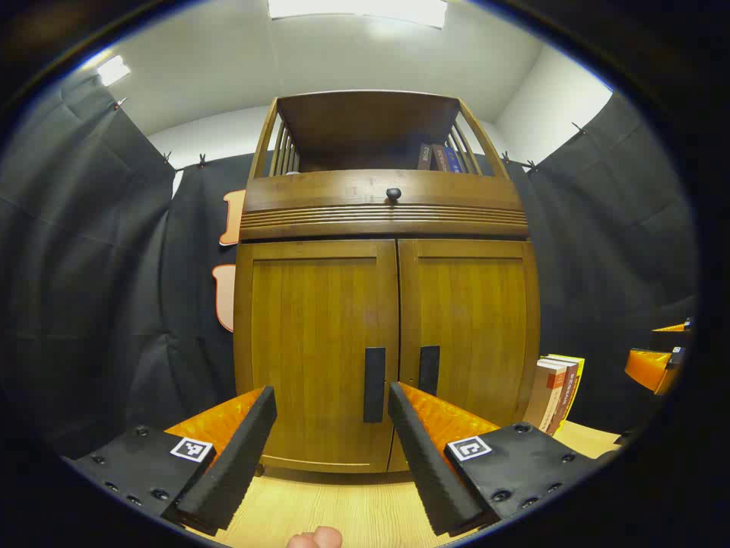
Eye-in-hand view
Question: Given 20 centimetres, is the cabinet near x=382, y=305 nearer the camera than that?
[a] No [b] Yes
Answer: a

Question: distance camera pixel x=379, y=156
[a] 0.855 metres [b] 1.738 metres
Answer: a

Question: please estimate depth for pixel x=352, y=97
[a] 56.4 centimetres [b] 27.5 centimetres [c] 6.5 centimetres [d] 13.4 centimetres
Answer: a

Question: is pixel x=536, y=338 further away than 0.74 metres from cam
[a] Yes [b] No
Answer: b

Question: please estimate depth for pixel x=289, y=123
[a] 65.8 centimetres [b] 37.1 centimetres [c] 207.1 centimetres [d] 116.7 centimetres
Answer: a

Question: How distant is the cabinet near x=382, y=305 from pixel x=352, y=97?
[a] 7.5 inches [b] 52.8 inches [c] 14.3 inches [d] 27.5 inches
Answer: d

